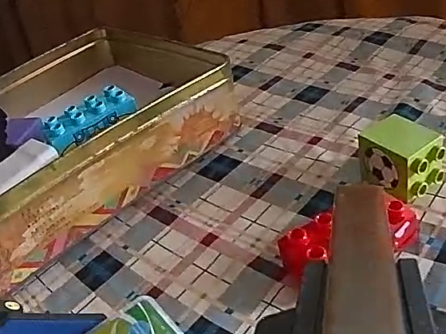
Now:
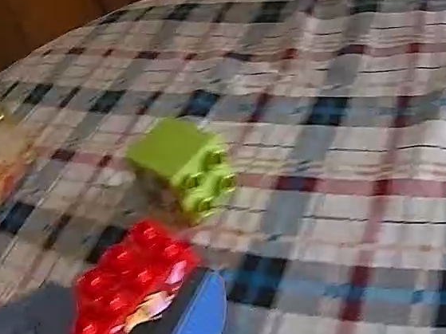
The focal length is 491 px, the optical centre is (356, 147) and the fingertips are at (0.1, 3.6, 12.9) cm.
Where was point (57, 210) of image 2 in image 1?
[265, 169]
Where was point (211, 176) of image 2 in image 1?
[430, 167]
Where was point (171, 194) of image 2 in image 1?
[396, 173]
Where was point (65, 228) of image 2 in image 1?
[275, 184]
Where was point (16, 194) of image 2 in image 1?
[220, 148]
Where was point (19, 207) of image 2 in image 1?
[223, 159]
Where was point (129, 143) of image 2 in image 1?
[337, 132]
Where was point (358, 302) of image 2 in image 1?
out of view
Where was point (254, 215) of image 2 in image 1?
out of view
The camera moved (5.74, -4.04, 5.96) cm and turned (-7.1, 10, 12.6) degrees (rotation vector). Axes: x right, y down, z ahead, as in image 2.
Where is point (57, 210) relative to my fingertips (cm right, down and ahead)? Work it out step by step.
In image 1: (265, 169)
Lens distortion: too large to triangulate
Estimated depth ≈ 23.6 cm
Right of the camera ≈ -16.7 cm
Down from the camera ≈ 3.5 cm
From the fingertips = (right, down, depth) - fingertips = (-16.7, 3.5, 23.6) - (0.1, 3.6, 12.9) = (-16.8, -0.1, 10.7) cm
Is that point where the fingertips would close? no
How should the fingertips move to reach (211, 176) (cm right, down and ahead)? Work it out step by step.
In image 1: (430, 167)
Lens distortion: small
Corrected for the turn = (430, 167) rotated by (7.1, -10, -12.6) degrees = (340, 99)
Shift in x = 340 - 211 = 129 px
Pixels from centre = 340 - 356 = -16 px
Depth = (focal length × move right - pixels from centre × move ahead) / shift = (491 × 5.74 - (-16) × 5.96) / 129 = (2818.34 - (-95.36)) / 129 = 2913.7 / 129 = 22.6 cm
Right of the camera ≈ -6.9 cm
Down from the camera ≈ 1.4 cm
From the fingertips = (right, down, depth) - fingertips = (-6.9, 1.4, 22.6) - (0.1, 3.6, 12.9) = (-7.0, -2.2, 9.7) cm
Is that point where the fingertips would close? no
